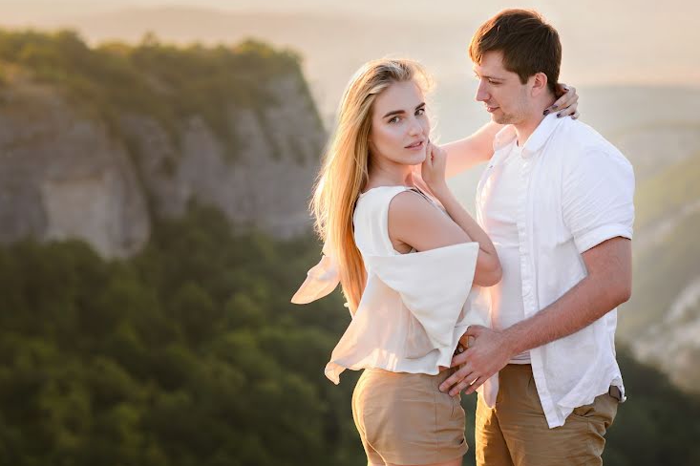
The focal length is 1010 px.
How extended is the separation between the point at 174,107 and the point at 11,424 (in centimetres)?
1466

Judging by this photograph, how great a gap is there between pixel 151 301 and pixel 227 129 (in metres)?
8.62

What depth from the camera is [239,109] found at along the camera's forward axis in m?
41.2

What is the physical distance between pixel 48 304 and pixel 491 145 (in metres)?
28.4

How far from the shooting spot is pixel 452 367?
400cm

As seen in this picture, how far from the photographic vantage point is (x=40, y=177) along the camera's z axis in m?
29.6

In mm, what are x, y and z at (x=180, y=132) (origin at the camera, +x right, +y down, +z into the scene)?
(-6469, -3834, 38495)

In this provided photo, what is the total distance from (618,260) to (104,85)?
3443 cm

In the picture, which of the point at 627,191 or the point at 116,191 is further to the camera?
the point at 116,191

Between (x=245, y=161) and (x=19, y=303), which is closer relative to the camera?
(x=19, y=303)

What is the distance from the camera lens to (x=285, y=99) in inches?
1732

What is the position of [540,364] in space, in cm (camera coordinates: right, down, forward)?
(76, 53, 405)

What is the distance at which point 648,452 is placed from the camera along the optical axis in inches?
1680

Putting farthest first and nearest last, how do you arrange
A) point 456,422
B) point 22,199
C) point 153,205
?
1. point 153,205
2. point 22,199
3. point 456,422

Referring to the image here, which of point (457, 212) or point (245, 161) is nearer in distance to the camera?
point (457, 212)

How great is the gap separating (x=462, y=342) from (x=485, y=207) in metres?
0.61

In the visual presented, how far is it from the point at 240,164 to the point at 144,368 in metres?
10.2

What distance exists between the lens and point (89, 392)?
30507 millimetres

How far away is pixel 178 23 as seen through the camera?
223ft

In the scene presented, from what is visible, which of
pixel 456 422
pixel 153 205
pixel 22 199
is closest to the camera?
pixel 456 422

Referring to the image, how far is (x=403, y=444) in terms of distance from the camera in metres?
3.84

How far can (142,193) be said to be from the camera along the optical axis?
36.2 m

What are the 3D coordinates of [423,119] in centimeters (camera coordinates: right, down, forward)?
(30, -46, 407)
